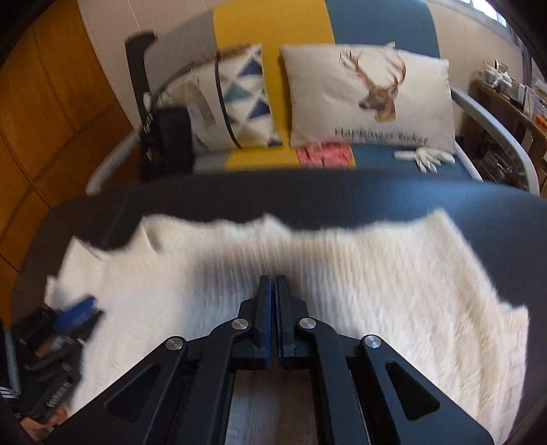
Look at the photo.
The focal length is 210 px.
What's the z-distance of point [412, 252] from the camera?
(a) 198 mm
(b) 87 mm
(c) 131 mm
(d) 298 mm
c
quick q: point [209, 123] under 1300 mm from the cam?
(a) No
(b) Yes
b
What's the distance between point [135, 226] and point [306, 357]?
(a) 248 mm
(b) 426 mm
a
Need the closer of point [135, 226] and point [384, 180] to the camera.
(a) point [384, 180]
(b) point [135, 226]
a
